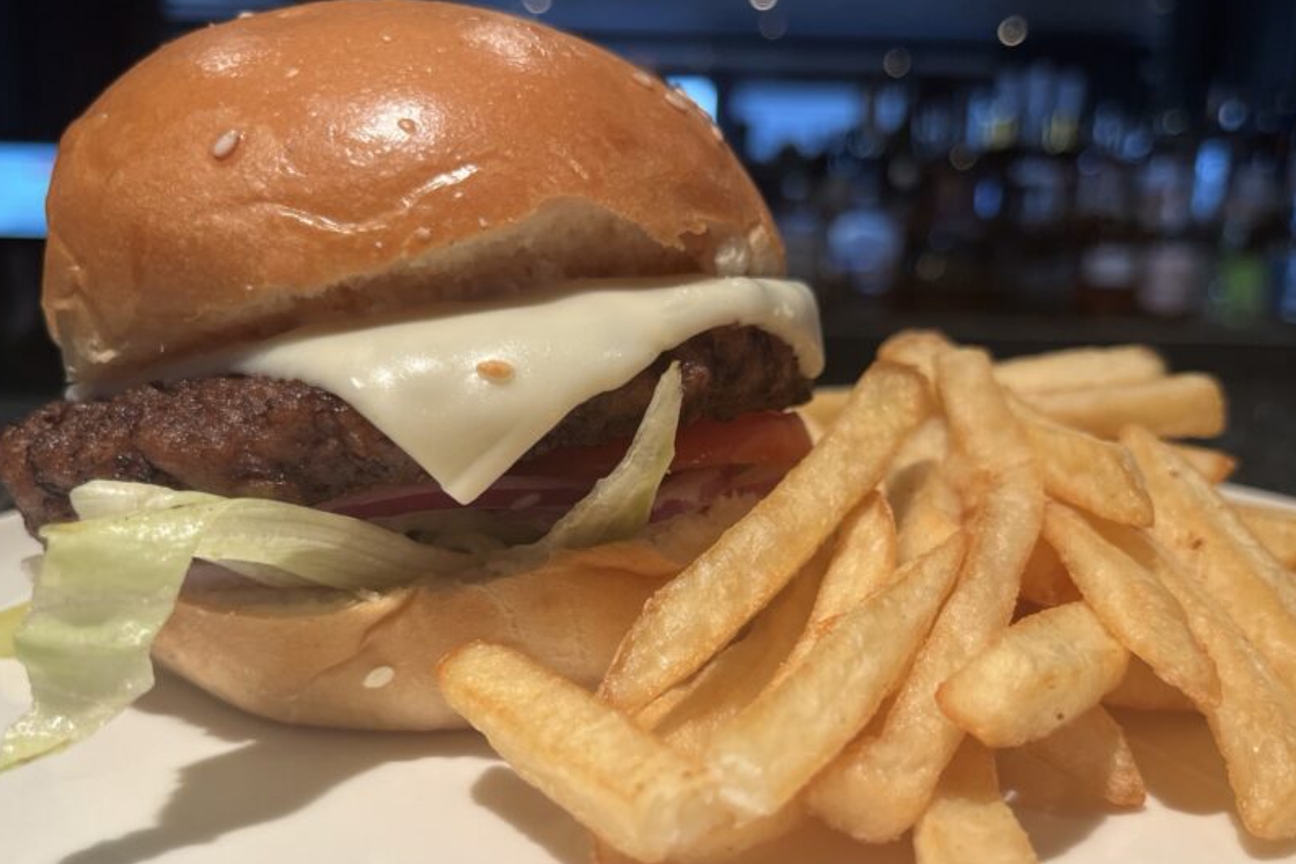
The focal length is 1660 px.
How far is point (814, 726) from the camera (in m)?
0.196
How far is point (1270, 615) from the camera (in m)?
0.236
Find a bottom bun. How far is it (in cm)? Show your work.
Location: (418, 631)
Opposite edges: (168, 667), (734, 517)
Size in the image = sqrt((734 - 168)**2 + (667 - 517)**2) = 586 px
Physical size ~ 8.7 cm
Depth = focal length * physical size / size in the image = 1660 * 8.7 / 586 = 24.6 cm
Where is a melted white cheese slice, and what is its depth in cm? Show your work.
Location: (538, 364)
Opposite edges: (212, 369), (814, 308)
Size in the image = sqrt((814 - 212)**2 + (369 - 308)**2) = 605 px
Physical size ~ 8.5 cm
Depth = focal length * physical size / size in the image = 1660 * 8.5 / 605 = 23.3 cm
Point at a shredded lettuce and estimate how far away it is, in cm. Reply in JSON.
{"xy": [260, 545], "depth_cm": 23.4}
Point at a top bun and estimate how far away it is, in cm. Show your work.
Location: (374, 178)
Opposite edges: (52, 212), (724, 147)
Size in the image = sqrt((724 - 52)**2 + (212 - 147)**2) = 675 px
Physical size ~ 9.9 cm
Depth = focal length * physical size / size in the image = 1660 * 9.9 / 675 = 24.3 cm
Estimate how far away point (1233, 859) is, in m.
0.219
